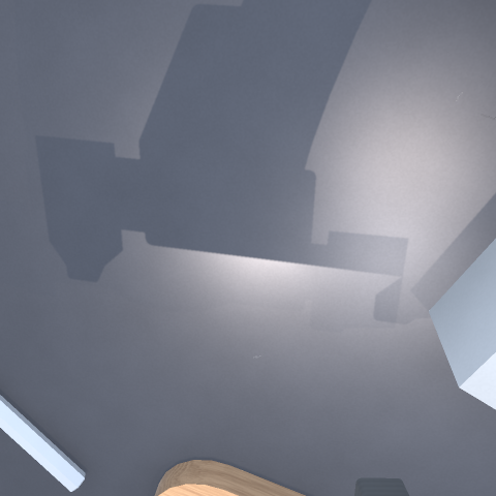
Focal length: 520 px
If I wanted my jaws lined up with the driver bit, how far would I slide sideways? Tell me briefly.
Approximately 7.3 centimetres to the left.
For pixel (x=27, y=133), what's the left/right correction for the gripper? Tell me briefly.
Just about 5.0 centimetres to the left.
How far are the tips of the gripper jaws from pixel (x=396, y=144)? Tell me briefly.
About 10.9 centimetres straight-line.
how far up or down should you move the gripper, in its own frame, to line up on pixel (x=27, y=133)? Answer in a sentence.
That's 7.2 centimetres up, gripper frame.
